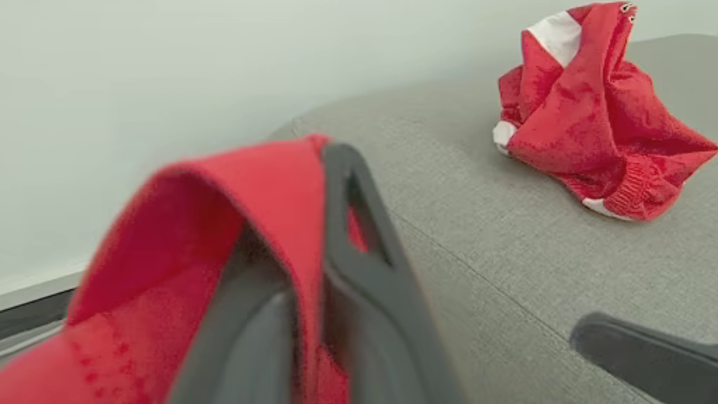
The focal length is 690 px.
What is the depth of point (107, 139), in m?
0.67
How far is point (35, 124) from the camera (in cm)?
61.1
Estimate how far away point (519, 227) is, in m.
0.48
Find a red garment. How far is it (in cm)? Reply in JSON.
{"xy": [588, 126], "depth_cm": 49.2}
